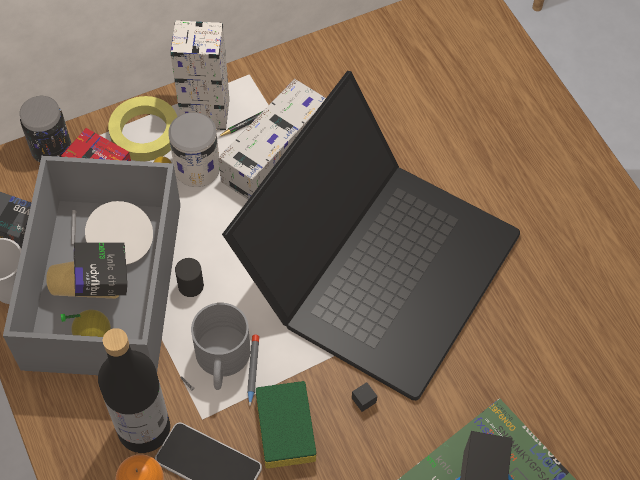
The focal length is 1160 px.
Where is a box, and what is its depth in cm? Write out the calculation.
Position in the image: (201, 70)
Edges: (174, 77), (226, 72)
Size in the image = sqrt((226 - 174)**2 + (77 - 72)**2) = 52 px
Actual size ~ 8.1 cm
Depth = focal length * actual size / size in the image = 1160 * 8.1 / 52 = 180.7 cm
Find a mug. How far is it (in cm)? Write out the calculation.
Position in the image: (220, 337)
Edges: (215, 303), (228, 375)
Size in the image = sqrt((228 - 215)**2 + (375 - 303)**2) = 73 px
Actual size ~ 10.9 cm
Depth = focal length * actual size / size in the image = 1160 * 10.9 / 73 = 173.2 cm
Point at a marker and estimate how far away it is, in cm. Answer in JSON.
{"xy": [253, 367], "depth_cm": 170.7}
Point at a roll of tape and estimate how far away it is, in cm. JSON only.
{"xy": [136, 110], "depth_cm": 193.0}
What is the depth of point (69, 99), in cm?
217.4
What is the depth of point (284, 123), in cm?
185.0
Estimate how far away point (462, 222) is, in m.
1.835
